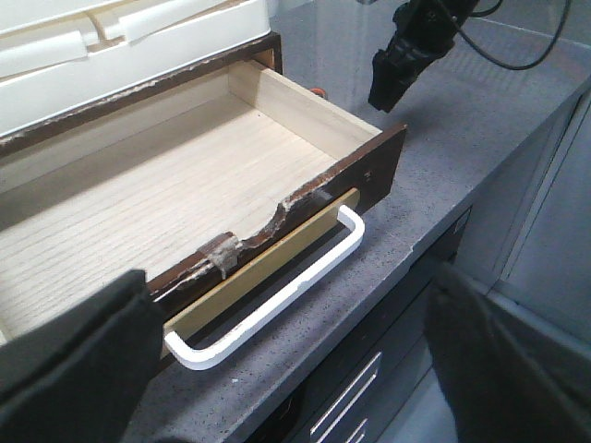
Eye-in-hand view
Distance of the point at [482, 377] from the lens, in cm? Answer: 8.6
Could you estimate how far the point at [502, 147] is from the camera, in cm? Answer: 64.0
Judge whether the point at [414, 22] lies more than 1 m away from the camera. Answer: No
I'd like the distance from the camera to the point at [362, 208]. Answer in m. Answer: 0.387
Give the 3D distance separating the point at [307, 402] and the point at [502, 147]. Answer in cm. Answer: 43.0
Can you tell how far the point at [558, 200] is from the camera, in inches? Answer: 41.1
